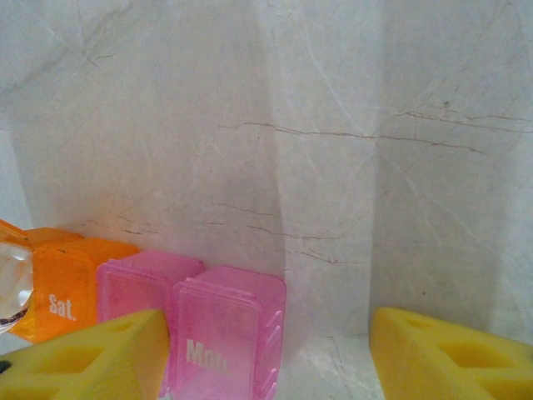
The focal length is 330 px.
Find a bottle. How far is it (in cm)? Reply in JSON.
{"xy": [15, 257], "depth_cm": 11.1}
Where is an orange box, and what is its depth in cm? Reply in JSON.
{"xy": [65, 267], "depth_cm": 10.5}
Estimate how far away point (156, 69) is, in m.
0.11
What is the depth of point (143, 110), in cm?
11.7
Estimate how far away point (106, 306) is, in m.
0.10
